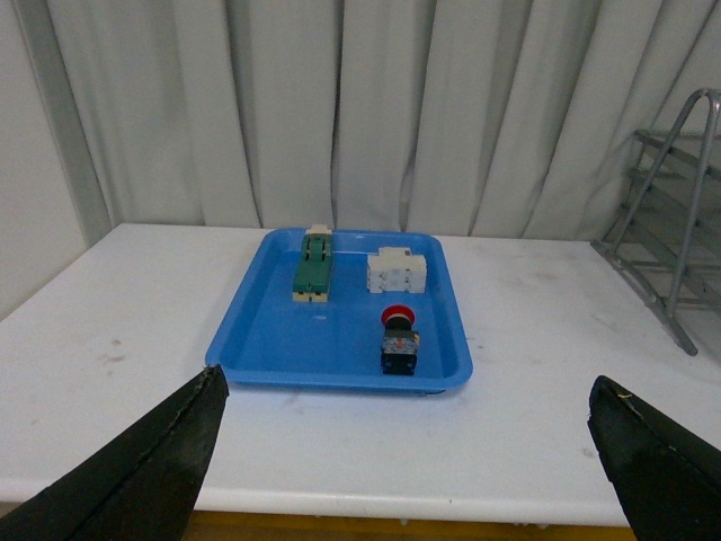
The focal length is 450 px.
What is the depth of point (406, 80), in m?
0.60
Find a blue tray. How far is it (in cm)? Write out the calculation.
Pixel: (293, 339)
Opposite edges: (232, 303), (459, 315)
Apparent size = √((459 − 232)² + (315 − 303)²) = 227 px
Physical size ≈ 26.1 cm
Depth = focal length × physical size / apparent size = 450 × 26.1 / 227 = 51.7 cm
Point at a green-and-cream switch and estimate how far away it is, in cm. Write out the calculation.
Pixel: (314, 265)
Opposite edges: (299, 262), (332, 265)
Apparent size = √((332 − 299)² + (265 − 262)²) = 33 px
Physical size ≈ 4.4 cm
Depth = focal length × physical size / apparent size = 450 × 4.4 / 33 = 60.0 cm
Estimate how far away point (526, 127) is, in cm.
64.3
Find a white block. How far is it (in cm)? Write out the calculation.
Pixel: (397, 273)
Opposite edges: (367, 270), (426, 270)
Apparent size = 426 − 367 = 59 px
Physical size ≈ 7.7 cm
Depth = focal length × physical size / apparent size = 450 × 7.7 / 59 = 58.7 cm
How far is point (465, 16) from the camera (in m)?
0.56
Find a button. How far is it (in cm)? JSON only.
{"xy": [397, 342], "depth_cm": 46.8}
